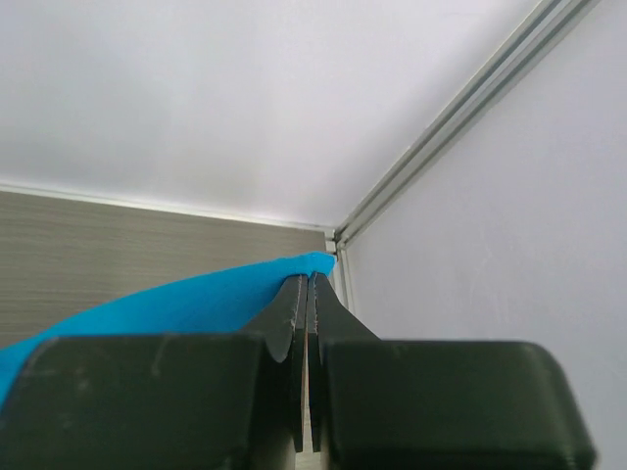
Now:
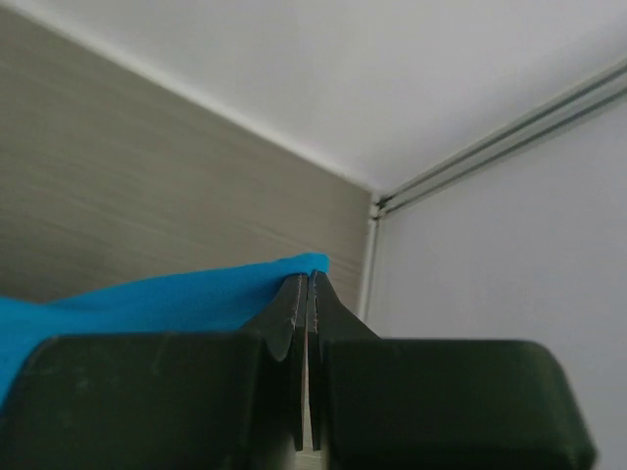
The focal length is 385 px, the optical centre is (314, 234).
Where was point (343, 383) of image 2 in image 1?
on the gripper
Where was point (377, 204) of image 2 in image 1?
[333, 239]
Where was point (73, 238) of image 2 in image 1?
hidden
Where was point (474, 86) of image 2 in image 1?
[368, 126]
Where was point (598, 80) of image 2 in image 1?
[465, 94]
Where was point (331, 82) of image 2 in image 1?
[249, 158]
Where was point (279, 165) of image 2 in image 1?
[232, 237]
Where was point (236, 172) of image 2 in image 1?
[194, 257]
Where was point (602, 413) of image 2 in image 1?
hidden
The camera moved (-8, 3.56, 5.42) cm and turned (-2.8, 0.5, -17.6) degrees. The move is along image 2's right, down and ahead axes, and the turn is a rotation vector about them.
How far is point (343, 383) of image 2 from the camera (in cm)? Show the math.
Same point in image 1: it moves with the camera, so can't triangulate
Estimated depth ≈ 3.4 cm
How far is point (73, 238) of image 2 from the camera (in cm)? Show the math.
Same point in image 1: hidden, so can't triangulate
Estimated depth ≈ 41.4 cm
